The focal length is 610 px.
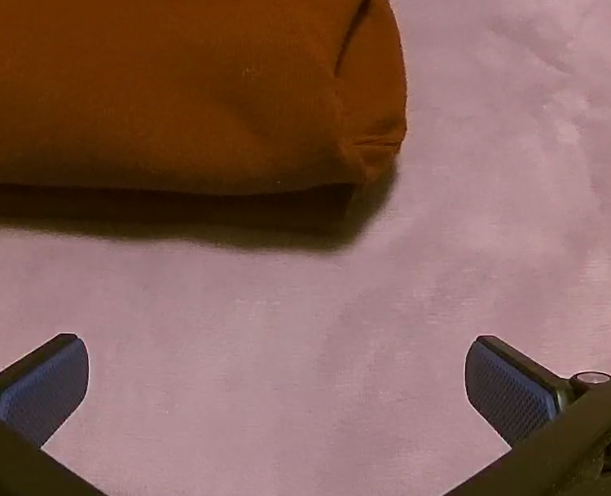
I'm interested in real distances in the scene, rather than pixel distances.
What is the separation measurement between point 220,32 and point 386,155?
9.7 cm

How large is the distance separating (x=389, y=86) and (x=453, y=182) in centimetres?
5.8

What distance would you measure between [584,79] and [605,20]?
0.076 m

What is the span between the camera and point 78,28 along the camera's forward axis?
0.891 feet

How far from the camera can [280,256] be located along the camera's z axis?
27.2 cm

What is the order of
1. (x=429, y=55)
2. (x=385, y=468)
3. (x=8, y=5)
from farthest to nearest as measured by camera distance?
(x=429, y=55)
(x=8, y=5)
(x=385, y=468)

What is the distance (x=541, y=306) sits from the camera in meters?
0.266

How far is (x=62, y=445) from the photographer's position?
0.223 m

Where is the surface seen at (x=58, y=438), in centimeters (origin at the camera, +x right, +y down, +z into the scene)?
(-9.9, 7.9, 22.4)

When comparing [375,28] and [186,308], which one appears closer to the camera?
[186,308]

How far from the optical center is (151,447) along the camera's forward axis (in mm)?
226

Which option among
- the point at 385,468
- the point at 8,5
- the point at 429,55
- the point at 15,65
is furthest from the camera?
the point at 429,55

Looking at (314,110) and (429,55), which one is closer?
(314,110)

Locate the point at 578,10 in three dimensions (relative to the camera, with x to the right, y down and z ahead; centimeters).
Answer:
(19.6, -16.4, 37.6)

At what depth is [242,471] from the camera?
22.6cm

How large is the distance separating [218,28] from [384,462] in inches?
8.17

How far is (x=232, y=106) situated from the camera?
9.89 inches

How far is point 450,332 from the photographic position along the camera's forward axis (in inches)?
10.20

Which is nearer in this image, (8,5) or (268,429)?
(268,429)

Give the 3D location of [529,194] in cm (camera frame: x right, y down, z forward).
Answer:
(11.6, -2.6, 29.7)

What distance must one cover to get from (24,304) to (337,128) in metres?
0.157

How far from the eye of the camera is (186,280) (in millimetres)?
262

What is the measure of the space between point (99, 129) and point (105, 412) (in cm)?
11.8
